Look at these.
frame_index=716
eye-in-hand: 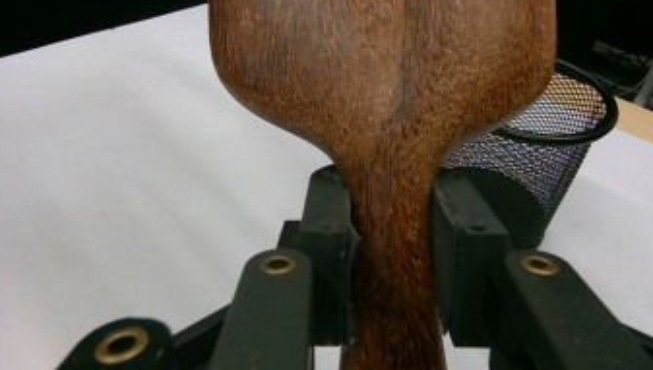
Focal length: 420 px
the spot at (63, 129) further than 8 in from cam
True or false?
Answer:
true
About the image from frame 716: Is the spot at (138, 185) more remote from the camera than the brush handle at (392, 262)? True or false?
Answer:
true
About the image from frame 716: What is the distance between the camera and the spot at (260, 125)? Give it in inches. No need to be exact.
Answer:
around 14 in
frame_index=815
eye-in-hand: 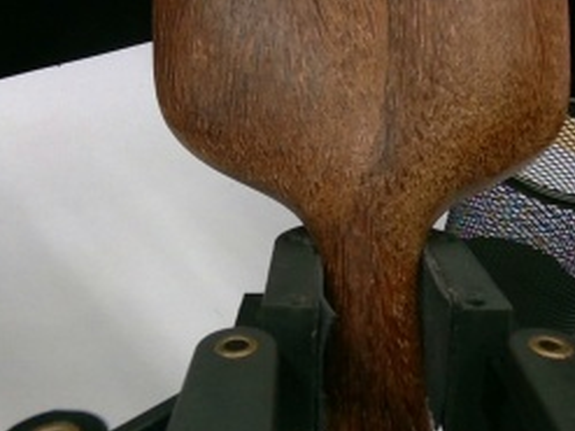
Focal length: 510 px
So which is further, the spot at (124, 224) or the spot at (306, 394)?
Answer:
the spot at (124, 224)
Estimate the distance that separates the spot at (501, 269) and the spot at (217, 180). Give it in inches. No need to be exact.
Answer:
around 8 in
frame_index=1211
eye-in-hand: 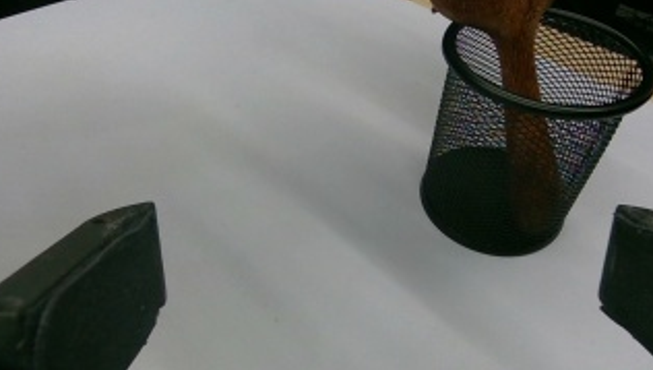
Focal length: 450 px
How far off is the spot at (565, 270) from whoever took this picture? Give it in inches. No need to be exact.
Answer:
around 9 in
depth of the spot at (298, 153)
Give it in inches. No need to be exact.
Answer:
around 12 in
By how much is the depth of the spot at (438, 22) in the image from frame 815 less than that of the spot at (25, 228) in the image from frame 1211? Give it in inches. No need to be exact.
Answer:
7 in
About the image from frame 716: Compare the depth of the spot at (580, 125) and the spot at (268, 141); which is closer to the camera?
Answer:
the spot at (580, 125)
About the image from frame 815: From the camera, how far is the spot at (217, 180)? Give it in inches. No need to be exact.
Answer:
around 14 in
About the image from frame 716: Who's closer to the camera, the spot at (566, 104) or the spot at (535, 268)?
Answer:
the spot at (535, 268)
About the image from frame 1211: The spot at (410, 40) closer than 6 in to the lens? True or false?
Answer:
false
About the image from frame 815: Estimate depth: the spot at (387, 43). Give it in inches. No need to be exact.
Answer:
around 3 in
